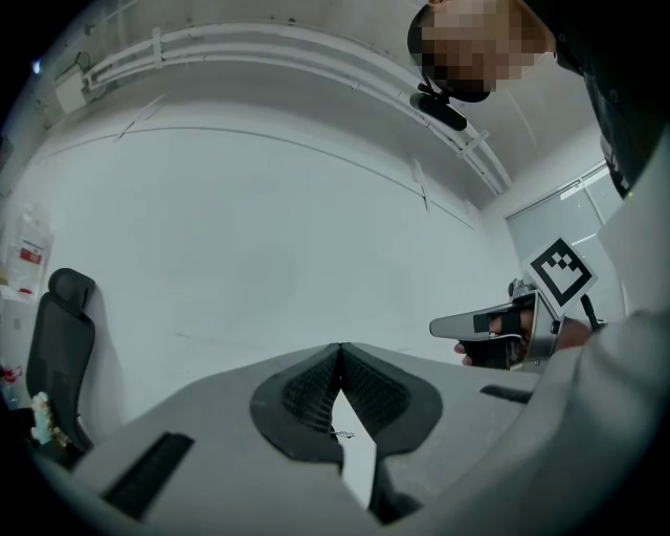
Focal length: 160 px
Distance of the point at 454,150 from the lens?
=> 120.0 cm
Report the depth value at the point at 460,232.
=> 129.2 cm
For this photo, is the point at 375,232 or the point at 330,294 closer to the camera?
=> The point at 330,294
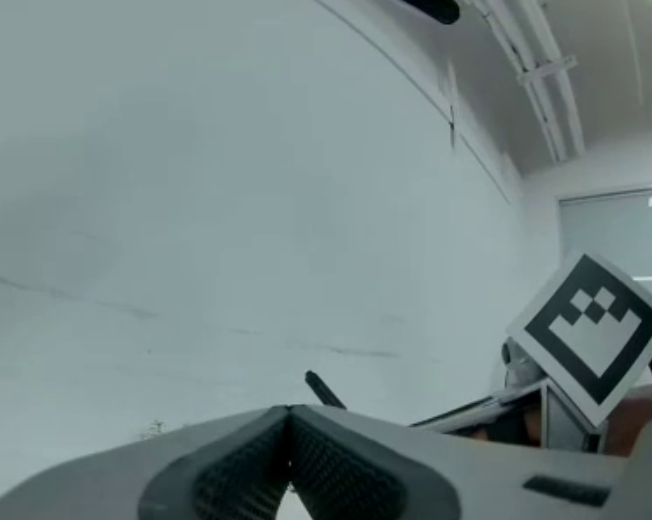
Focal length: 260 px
Distance of the point at 49,156 from the lens?
=> 30.2 cm
Report the depth value at the point at 251,429.
=> 8.2 cm
For this photo, is the point at 363,195 or the point at 279,254 closer to the camera?
=> The point at 279,254
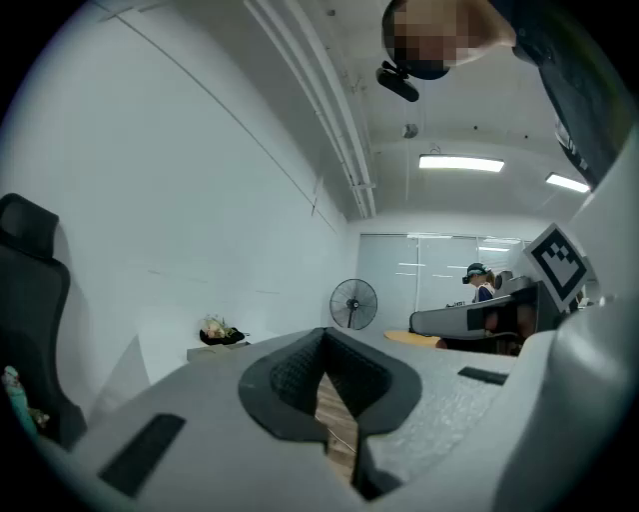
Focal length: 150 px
Distance of the point at 436,133 from the lens?
=> 161.1 cm
Report the depth value at the point at 407,302.
=> 230.4 cm
For this photo, is the point at 309,261 or the point at 389,174 closer to the camera?
=> The point at 309,261
